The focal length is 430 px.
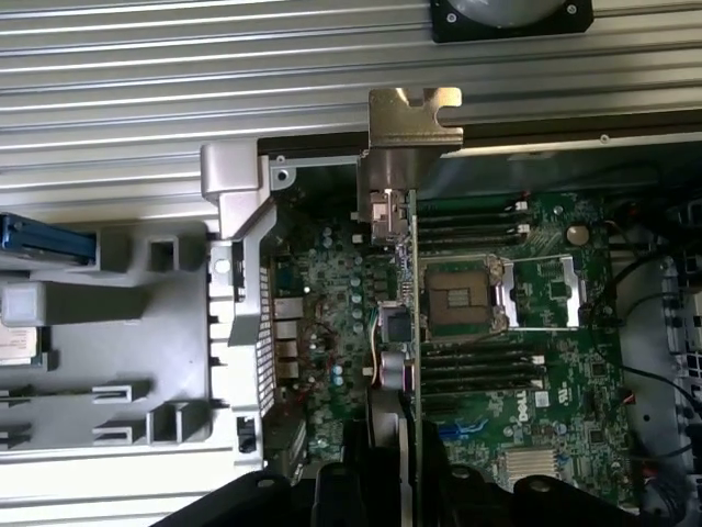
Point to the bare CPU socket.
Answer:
(467,296)

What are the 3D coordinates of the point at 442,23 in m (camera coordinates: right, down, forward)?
(0.092, -0.243, 0.426)

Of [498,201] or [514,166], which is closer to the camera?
[514,166]

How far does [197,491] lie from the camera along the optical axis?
1.307 feet

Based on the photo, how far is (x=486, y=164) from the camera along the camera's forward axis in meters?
0.299

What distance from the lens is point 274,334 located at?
14.27 inches

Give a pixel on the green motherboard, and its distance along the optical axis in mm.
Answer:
(495, 362), 381 mm

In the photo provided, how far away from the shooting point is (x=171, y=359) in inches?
15.98

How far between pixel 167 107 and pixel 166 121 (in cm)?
1.4

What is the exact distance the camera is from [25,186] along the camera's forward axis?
1.402 feet

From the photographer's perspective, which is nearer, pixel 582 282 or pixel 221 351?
pixel 582 282

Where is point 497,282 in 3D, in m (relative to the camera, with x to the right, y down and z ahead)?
(0.132, 0.013, 0.387)

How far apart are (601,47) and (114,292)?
0.517m

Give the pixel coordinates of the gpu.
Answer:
[400, 284]

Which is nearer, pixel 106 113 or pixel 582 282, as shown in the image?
pixel 582 282

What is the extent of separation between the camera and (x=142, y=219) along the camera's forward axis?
422 millimetres

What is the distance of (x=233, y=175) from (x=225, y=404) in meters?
0.247

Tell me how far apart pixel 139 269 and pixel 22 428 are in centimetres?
18.1

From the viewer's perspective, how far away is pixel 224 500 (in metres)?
0.090

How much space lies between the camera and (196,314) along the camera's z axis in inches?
16.10
